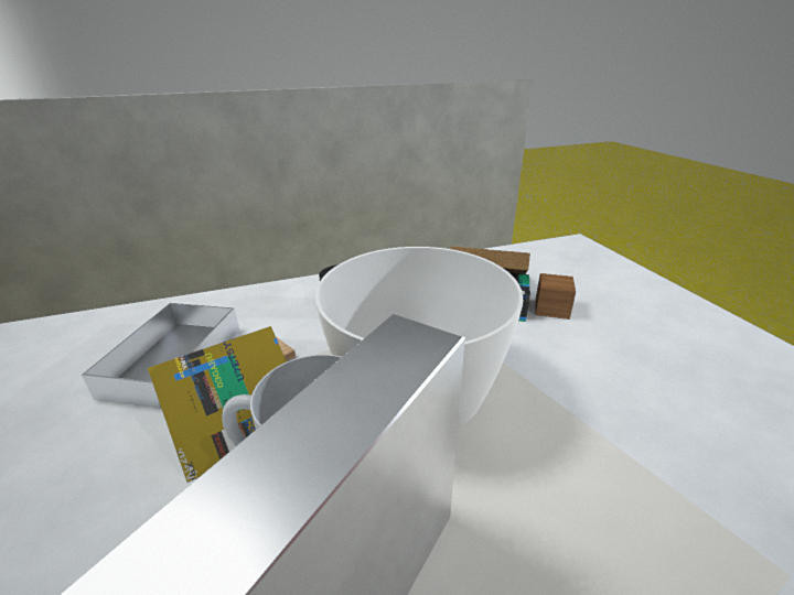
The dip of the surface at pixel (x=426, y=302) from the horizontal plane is 78 deg.
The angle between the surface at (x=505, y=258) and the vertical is 33 deg.
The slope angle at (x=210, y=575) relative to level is 0 deg.
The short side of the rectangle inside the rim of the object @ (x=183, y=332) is 0.081 m.
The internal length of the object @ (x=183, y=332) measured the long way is 0.131 m.
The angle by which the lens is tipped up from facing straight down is 60 deg.
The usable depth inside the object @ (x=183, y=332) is 0.030 m.
